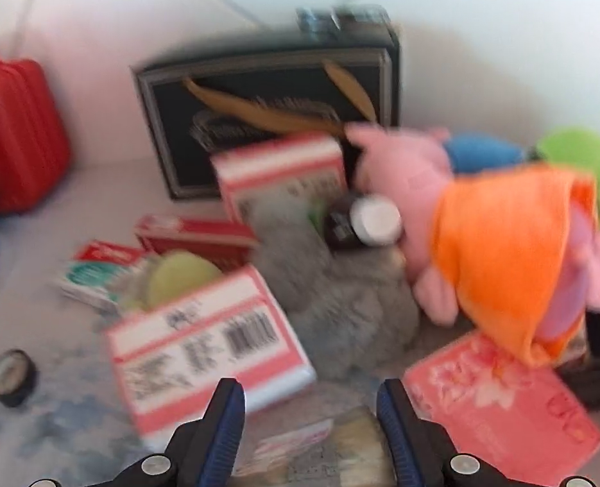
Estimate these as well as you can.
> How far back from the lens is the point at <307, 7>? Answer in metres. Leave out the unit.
0.423
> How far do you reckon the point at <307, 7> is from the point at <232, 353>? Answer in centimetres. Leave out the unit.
40.8
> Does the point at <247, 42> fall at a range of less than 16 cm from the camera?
no
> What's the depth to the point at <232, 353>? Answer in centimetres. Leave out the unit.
22.9
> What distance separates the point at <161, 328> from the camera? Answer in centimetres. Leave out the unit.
23.5
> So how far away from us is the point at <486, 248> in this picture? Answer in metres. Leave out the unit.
0.209
